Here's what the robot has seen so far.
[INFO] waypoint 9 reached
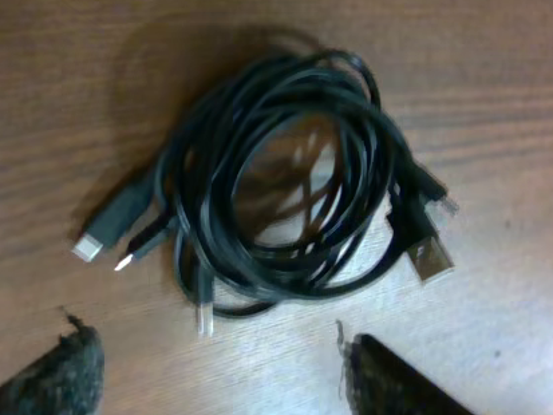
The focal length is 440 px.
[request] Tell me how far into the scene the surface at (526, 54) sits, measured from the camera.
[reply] 23.1 cm
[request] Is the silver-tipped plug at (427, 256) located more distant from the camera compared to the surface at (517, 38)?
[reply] no
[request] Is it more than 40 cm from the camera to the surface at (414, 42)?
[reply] no
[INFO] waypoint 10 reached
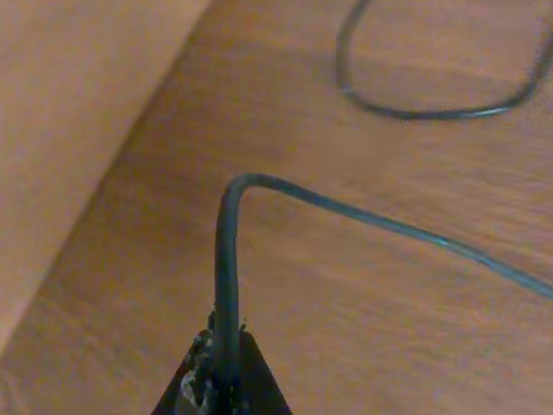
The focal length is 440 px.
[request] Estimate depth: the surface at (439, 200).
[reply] 22.3 cm
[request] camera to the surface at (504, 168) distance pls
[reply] 22.2 cm
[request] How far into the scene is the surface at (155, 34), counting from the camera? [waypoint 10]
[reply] 28.0 cm
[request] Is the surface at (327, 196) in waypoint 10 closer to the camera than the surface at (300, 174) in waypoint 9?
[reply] no
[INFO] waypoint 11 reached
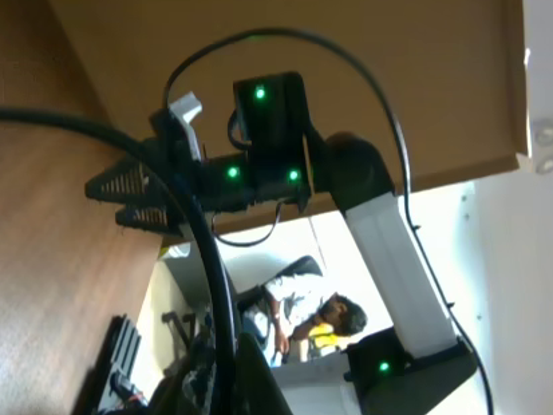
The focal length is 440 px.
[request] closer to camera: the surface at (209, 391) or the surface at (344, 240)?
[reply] the surface at (209, 391)
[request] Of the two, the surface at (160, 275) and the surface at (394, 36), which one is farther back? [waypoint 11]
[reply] the surface at (160, 275)
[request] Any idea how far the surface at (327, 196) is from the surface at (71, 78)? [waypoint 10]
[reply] 15.7 cm
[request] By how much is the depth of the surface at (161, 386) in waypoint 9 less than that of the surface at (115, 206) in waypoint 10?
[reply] 8.5 cm
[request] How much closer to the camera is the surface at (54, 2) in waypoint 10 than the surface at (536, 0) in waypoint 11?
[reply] 205.0 cm
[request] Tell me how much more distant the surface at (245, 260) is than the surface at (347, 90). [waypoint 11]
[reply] 219.7 cm
